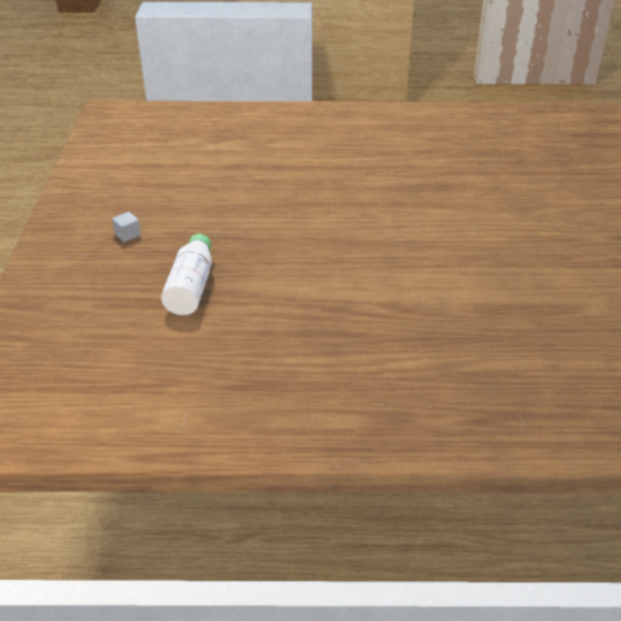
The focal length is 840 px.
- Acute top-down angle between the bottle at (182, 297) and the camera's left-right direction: 84 deg
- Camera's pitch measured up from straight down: 51 deg
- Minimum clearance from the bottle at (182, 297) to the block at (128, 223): 3.6 inches
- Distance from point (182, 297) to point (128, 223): 7.6 inches
